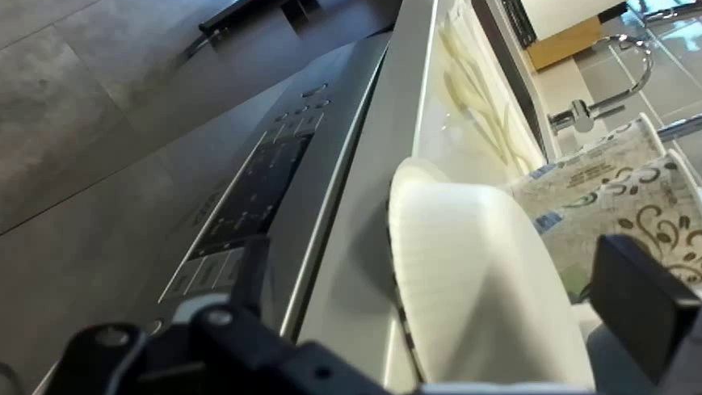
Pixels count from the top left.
### Can you tell how far the white bowl at (483, 281) is from the camera?
a) 35.8 centimetres b) 106.6 centimetres c) 61.8 centimetres d) 20.7 centimetres
d

### Can you tell how far the point at (666, 180) is from the camera?
a) 37.1 centimetres b) 71.0 centimetres c) 136.0 centimetres
a

### Can you tell how far the point at (700, 266) is from the camera?
a) 18.3 centimetres b) 36.2 centimetres
b

### Can you tell how far the point at (596, 51) is from the camera?
a) 98.8 centimetres b) 168.2 centimetres c) 58.0 centimetres d) 34.1 centimetres
b

### Can you tell how far the point at (313, 28) is from the camera?
a) 40.8 centimetres b) 87.3 centimetres c) 59.7 centimetres
b

### Can you tell how far the point at (484, 85) is from the camera?
a) 90.2 centimetres b) 53.8 centimetres
b

### Which has the larger depth value, the point at (107, 77) or the point at (433, 19)?
a) the point at (107, 77) b) the point at (433, 19)
a

### If you measured straight from the point at (313, 28) to the white bowl at (483, 281) with a ruler, what would you get?
a) 341.2 centimetres b) 73.0 centimetres c) 157.8 centimetres
b

